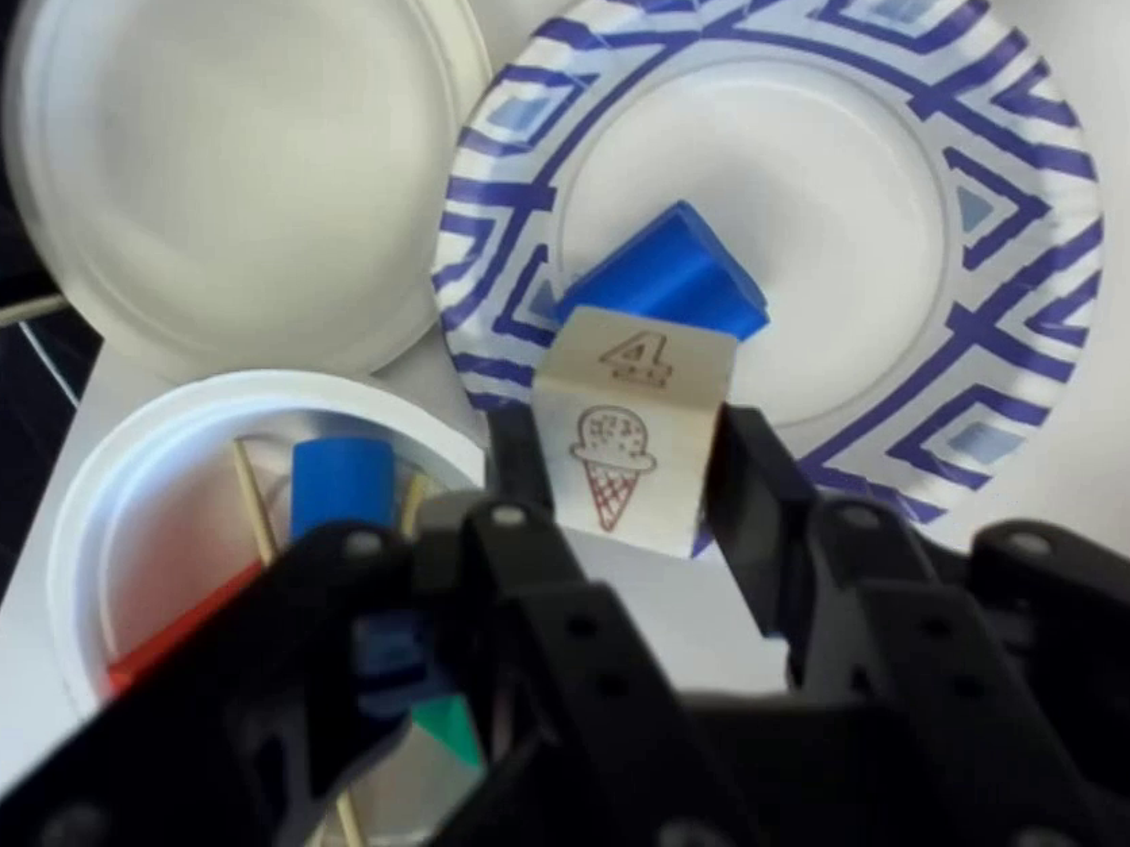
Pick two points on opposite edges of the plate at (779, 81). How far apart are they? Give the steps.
True span ~ 14.1 cm
Opposite edges: (468, 121), (1097, 284)
Span in the image = sqrt((1097 - 468)**2 + (284 - 121)**2) = 650 px
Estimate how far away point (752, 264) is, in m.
0.26
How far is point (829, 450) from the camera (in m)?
0.26
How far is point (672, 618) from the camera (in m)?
0.29
